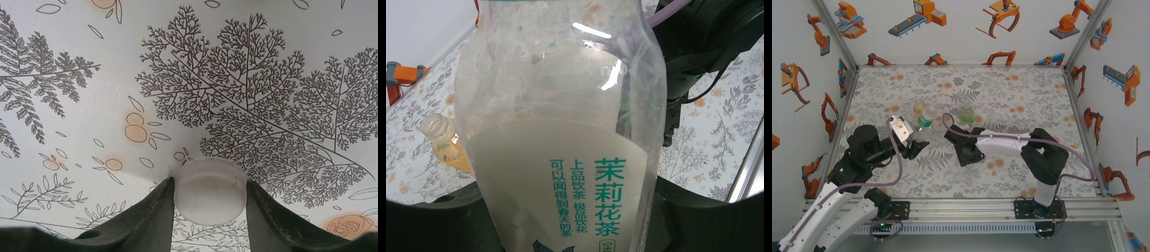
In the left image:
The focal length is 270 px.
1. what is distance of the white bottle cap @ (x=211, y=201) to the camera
Roughly 13.9 centimeters
